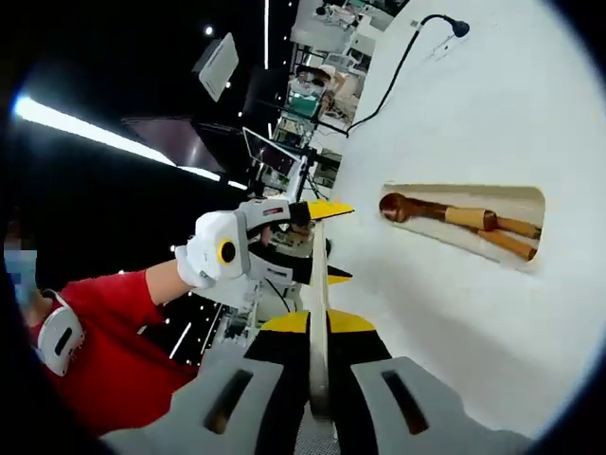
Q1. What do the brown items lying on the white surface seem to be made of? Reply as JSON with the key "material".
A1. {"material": "wood"}

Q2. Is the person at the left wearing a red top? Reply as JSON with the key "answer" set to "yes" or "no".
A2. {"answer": "yes"}

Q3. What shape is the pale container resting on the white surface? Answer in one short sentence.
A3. It is long and narrow, with rounded corners.

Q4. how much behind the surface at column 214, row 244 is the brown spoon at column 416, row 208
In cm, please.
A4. The brown spoon at column 416, row 208 is 4.4 cm farther back.

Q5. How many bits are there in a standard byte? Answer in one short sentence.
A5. A standard byte has eight bits.

